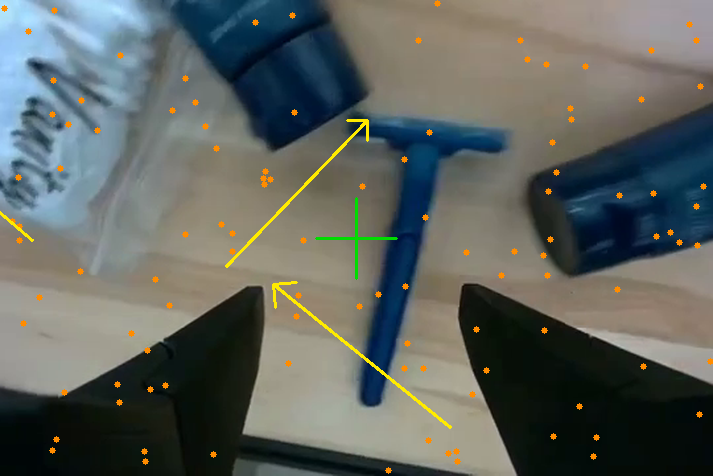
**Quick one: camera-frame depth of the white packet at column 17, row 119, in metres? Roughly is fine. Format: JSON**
{"value_m": 0.11}

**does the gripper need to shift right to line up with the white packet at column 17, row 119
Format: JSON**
{"value": false}

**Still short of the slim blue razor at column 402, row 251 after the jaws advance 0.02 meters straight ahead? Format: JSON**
{"value": true}

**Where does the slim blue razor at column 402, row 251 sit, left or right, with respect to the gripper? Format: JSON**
{"value": "right"}

